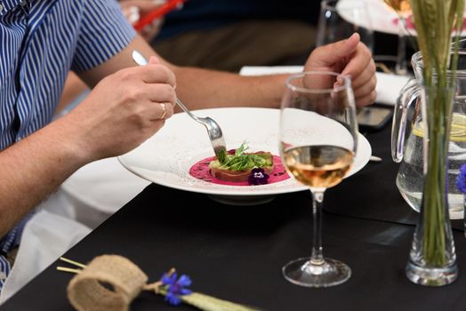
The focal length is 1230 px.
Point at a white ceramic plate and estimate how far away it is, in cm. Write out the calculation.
Position in the image: (196, 147)
Edges: (118, 157), (369, 148)
Span in pixels = √((369 − 118)² + (157 − 148)²) = 251 px
True span ≈ 29.8 cm
Depth = focal length × true span ÷ span in pixels = 1230 × 29.8 ÷ 251 = 146.0 cm
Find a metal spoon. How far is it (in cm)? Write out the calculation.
Position in the image: (203, 121)
Edges: (132, 51), (226, 149)
Span in pixels = √((226 − 132)² + (149 − 51)²) = 136 px
True span ≈ 16.0 cm
Depth = focal length × true span ÷ span in pixels = 1230 × 16.0 ÷ 136 = 144.7 cm
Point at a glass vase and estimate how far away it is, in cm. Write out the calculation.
Position in the image: (434, 195)
Edges: (432, 284), (437, 80)
Span in pixels = √((437 − 432)² + (284 − 80)²) = 204 px
True span ≈ 19.4 cm
Depth = focal length × true span ÷ span in pixels = 1230 × 19.4 ÷ 204 = 117.0 cm
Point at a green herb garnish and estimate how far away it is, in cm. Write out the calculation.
Position in the image: (245, 160)
Edges: (220, 163), (270, 159)
Span in pixels = √((270 − 220)² + (163 − 159)²) = 50 px
True span ≈ 5.6 cm
Depth = focal length × true span ÷ span in pixels = 1230 × 5.6 ÷ 50 = 137.8 cm
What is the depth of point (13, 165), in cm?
137.1
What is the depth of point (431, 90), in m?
1.13
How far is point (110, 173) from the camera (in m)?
1.74
